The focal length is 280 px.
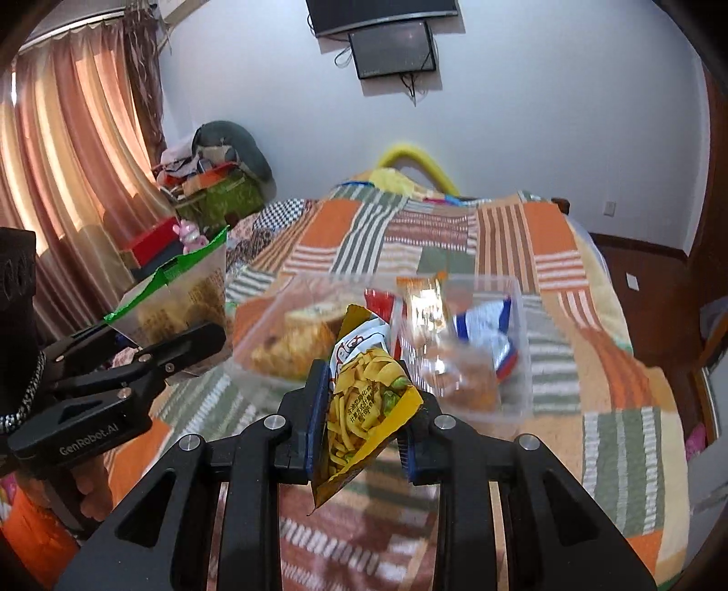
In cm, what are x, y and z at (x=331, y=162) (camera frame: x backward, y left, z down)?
(-151.4, 14.8, -82.4)

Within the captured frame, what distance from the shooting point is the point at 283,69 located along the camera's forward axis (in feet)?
3.771

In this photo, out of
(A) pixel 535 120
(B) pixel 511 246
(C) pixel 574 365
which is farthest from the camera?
(A) pixel 535 120

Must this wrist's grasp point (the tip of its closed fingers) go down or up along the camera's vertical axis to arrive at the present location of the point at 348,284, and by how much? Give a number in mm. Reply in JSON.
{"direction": "up", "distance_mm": 57}

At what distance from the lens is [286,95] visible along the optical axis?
1266mm

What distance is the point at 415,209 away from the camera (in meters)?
0.702

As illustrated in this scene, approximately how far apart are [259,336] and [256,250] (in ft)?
2.872

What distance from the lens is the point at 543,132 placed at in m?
0.995

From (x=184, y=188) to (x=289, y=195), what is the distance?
700mm

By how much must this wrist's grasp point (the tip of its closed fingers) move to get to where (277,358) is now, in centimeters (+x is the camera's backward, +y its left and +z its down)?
(-10.9, 7.0, 1.3)

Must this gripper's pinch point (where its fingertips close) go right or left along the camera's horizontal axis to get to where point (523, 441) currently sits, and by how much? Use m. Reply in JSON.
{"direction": "right", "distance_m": 0.047}

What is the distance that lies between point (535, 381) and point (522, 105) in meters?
1.434

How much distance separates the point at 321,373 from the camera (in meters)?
0.104

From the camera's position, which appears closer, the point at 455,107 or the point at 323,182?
the point at 455,107

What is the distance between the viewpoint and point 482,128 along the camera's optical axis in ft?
3.677

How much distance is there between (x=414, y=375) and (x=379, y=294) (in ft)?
0.463

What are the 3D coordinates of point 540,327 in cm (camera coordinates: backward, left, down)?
(-28.0, -21.8, 3.0)

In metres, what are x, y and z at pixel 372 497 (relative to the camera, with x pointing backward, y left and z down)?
(-0.179, -0.013, 0.151)

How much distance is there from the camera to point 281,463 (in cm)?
6.5

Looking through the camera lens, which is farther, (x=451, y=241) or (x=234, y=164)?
(x=234, y=164)

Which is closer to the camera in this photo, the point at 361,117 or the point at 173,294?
the point at 173,294

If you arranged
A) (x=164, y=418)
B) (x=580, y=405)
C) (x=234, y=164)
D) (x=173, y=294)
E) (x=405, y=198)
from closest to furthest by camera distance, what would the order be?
(x=173, y=294) < (x=580, y=405) < (x=164, y=418) < (x=405, y=198) < (x=234, y=164)

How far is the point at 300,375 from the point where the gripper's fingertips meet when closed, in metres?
0.113

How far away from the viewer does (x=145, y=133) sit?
131.1 centimetres

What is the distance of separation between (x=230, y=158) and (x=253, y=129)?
248 millimetres

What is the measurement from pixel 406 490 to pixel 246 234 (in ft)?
3.741

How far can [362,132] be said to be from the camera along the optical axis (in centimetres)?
133.8
